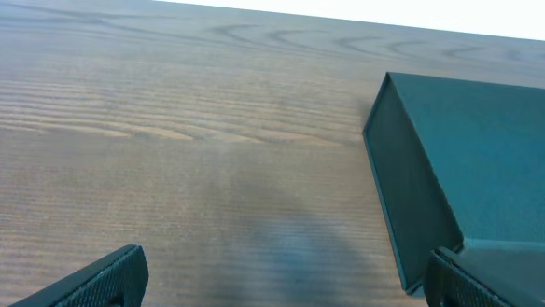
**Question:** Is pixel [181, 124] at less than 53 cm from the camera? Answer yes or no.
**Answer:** yes

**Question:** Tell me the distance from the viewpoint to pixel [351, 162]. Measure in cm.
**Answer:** 31.3 cm

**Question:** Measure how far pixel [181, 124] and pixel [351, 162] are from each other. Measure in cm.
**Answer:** 18.4 cm

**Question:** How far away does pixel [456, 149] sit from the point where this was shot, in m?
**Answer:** 0.216 m

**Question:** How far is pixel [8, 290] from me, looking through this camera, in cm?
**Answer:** 20.3 cm

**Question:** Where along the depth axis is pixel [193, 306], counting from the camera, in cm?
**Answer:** 20.5 cm

